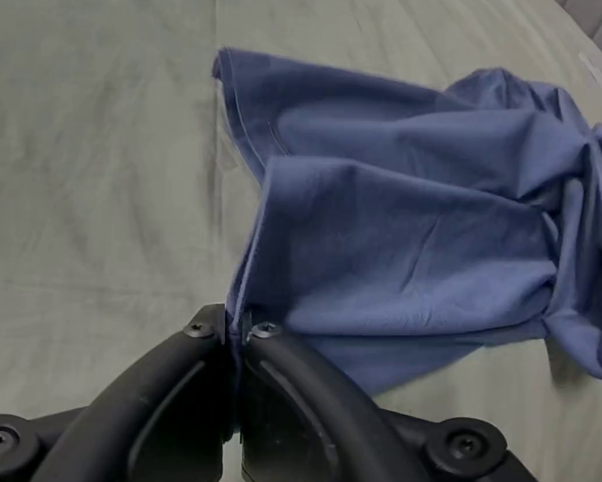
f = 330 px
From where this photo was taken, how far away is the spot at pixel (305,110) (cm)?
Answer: Depth: 18.6 cm.
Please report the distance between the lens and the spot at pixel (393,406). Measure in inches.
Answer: Estimated at 5.9 in.
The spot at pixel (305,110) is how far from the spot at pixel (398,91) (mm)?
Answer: Roughly 70 mm.
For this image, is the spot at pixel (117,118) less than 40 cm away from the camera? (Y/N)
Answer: Y
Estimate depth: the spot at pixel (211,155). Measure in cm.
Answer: The spot at pixel (211,155) sits about 16.9 cm away.
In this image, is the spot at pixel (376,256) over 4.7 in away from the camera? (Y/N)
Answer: Y
